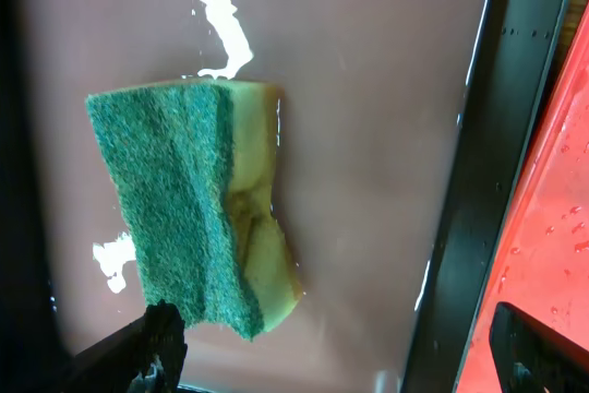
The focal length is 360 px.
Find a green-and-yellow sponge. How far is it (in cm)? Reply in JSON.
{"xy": [190, 202], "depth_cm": 12.5}
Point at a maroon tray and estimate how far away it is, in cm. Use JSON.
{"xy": [588, 229], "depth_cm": 13.9}
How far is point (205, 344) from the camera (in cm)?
17.6
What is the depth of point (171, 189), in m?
0.125
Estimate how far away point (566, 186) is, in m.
0.135
